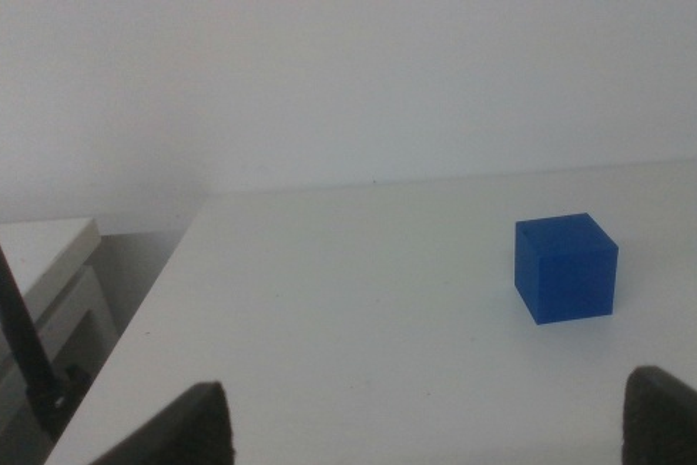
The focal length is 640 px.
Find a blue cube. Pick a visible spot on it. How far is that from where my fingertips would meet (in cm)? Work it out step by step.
Where the fingertips would meet: pixel (433, 425), depth ~ 11.9 cm
Blue cube: pixel (565, 264), depth ~ 39.4 cm
Forward = object depth - fingertip depth = 39.4 - 11.9 = 27.5 cm
Right of the fingertips ~ 9.0 cm
Down from the fingertips ~ -2.7 cm
Total distance = sqrt(forward**2 + right**2 + down**2) = sqrt(27.5**2 + 9.0**2 + (-2.7)**2) = 29.1 cm
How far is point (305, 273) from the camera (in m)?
0.50
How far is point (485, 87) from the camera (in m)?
0.59
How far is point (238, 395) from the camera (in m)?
0.38
